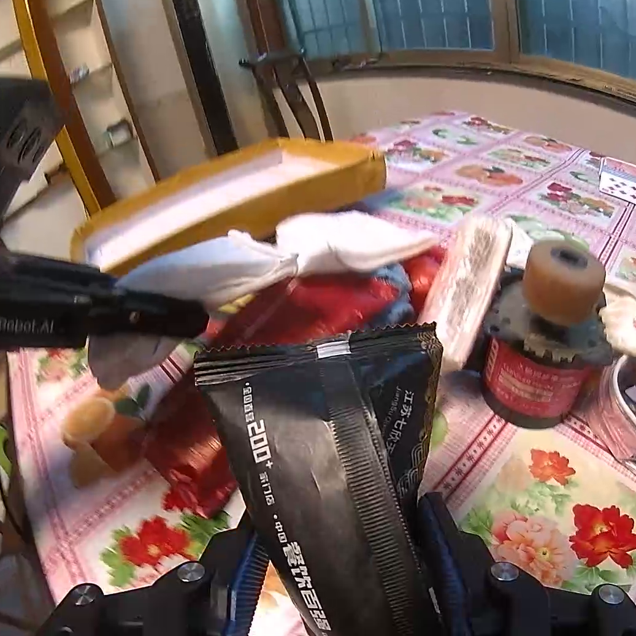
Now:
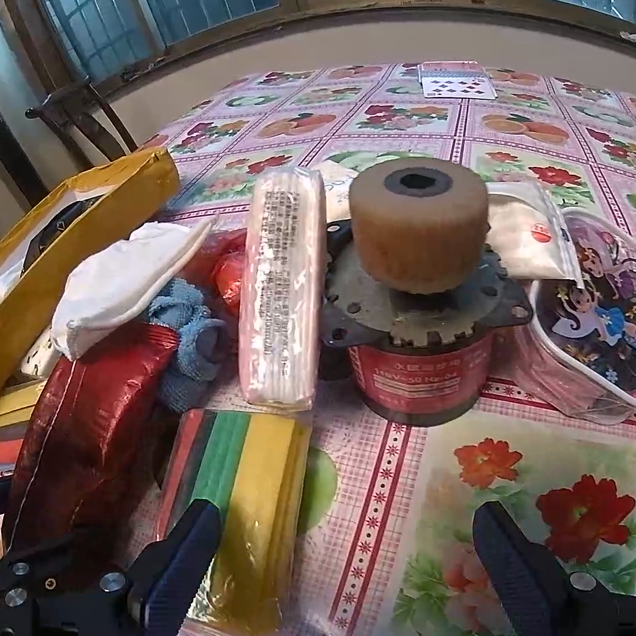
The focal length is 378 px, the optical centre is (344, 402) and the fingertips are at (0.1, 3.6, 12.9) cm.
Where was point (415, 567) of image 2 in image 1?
[476, 513]
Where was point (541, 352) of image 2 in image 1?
[612, 402]
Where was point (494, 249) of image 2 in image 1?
[603, 321]
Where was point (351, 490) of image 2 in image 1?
[452, 446]
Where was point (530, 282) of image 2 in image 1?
[621, 355]
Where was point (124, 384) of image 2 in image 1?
[344, 309]
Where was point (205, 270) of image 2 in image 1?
[404, 262]
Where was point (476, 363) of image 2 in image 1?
[567, 388]
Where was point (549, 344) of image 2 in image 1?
[619, 398]
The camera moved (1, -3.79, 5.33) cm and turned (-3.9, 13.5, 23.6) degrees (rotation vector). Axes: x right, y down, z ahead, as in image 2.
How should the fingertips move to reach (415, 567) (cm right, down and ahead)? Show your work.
Same point in image 1: (476, 513)
Lens distortion: large, but it mostly cancels out here
Corrected for the turn = (476, 513) rotated by (3.9, -13.5, -23.6) degrees = (409, 440)
Shift in y = 440 - 567 = -127 px
Pixels from centre = 440 - 402 = 38 px
Depth = (focal length * move down - pixels from centre * move ahead) / shift = (378 * (-3.79) - 38 * 5.33) / (-127) = (-1432.62 - 202.54) / (-127) = -1635.16 / (-127) = 12.9 cm
Right of the camera: about 2.6 cm
Down from the camera: about 6.1 cm
Offset = (right, down, depth) - fingertips = (2.6, 6.1, 12.9) - (0.1, 3.6, 12.9) = (2.5, 2.5, 0.0) cm
Between the fingers? no
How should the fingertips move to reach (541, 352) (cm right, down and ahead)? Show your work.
Same point in image 1: (612, 402)
Lens distortion: too large to triangulate
Estimated depth: about 11.9 cm
Right of the camera: about 6.9 cm
Down from the camera: about -1.7 cm
Offset = (right, down, depth) - fingertips = (6.9, -1.7, 11.9) - (0.1, 3.6, 12.9) = (6.8, -5.3, -1.0) cm
Between the fingers? no
